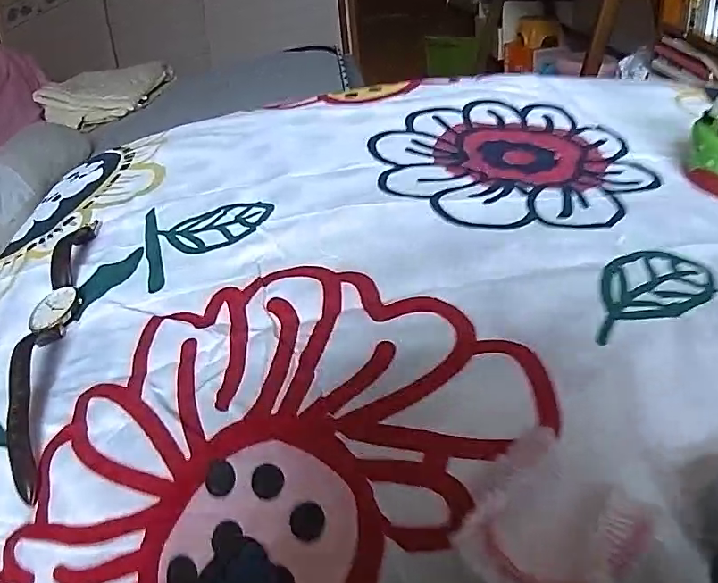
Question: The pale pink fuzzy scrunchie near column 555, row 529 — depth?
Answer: about 128 millimetres

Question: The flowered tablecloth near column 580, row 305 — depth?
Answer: about 190 millimetres

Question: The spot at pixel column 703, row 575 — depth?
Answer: about 107 millimetres

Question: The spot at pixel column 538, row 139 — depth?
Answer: about 301 millimetres

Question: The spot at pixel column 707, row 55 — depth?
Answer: about 1195 millimetres

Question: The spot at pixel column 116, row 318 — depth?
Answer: about 235 millimetres

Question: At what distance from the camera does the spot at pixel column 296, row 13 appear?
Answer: about 3089 millimetres

